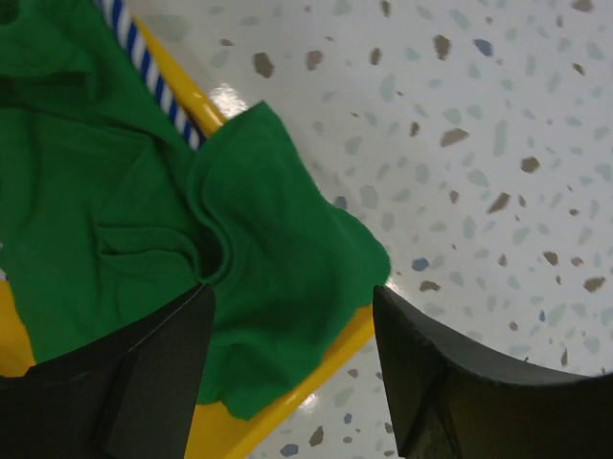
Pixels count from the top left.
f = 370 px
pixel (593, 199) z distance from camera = 35.1 cm
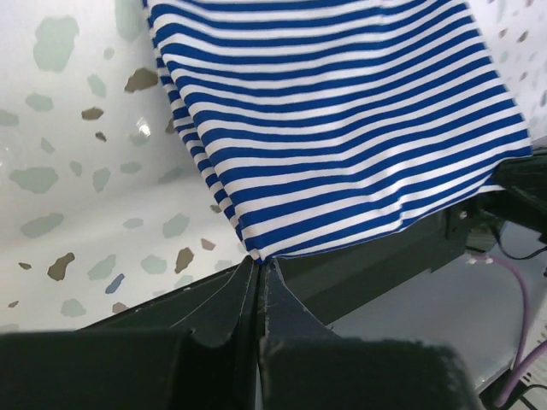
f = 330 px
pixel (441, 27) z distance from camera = 20.5 cm
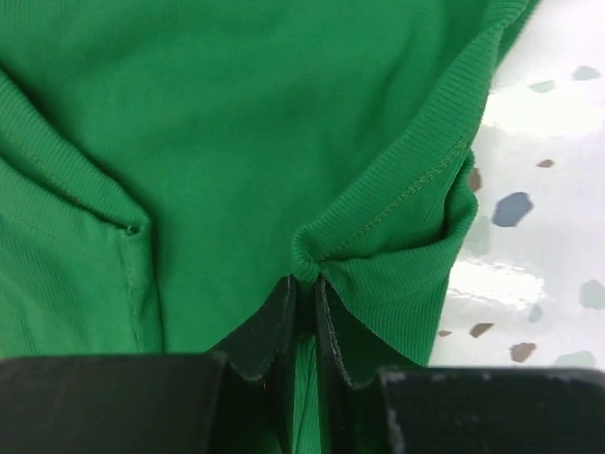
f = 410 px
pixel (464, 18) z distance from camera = 14.3 cm
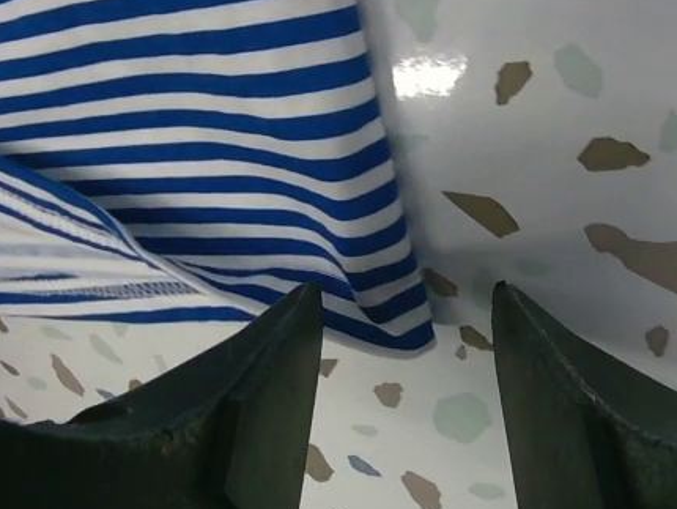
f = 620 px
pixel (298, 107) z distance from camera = 13.5 cm
